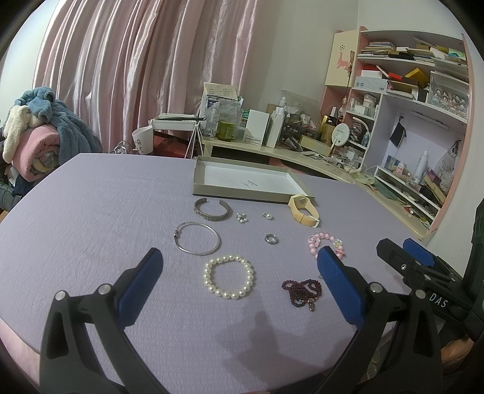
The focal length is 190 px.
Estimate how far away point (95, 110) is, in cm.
82.4
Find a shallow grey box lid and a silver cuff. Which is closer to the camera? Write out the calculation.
Shallow grey box lid: at (217, 177), depth ≈ 48.8 cm
Silver cuff: at (212, 218), depth ≈ 32.3 cm
Depths: 32.3 < 48.8
Closer: silver cuff
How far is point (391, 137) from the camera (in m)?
0.90
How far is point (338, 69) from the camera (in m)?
1.03
